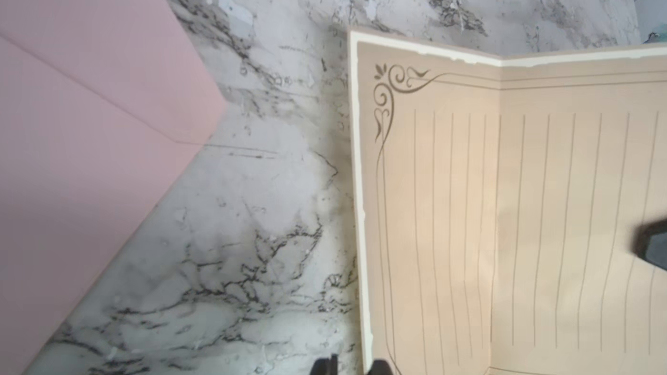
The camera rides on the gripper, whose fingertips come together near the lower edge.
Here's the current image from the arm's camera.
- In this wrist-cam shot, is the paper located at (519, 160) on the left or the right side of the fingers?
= right
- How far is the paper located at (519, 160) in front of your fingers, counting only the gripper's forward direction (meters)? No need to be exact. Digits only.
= 0.10
